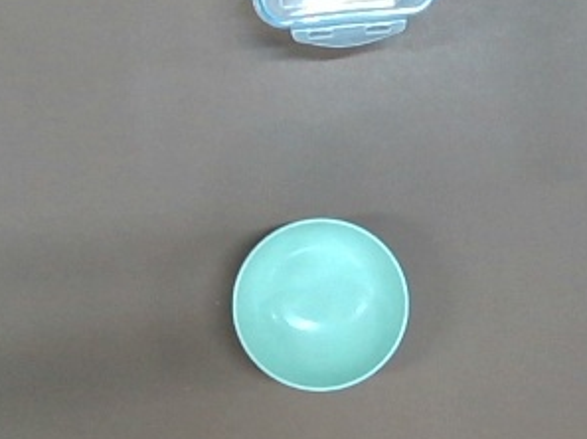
**Question:** Give me the width of the green bowl, please. In millimetres, please. Tell me briefly.
**Answer:** Close to 141 mm.

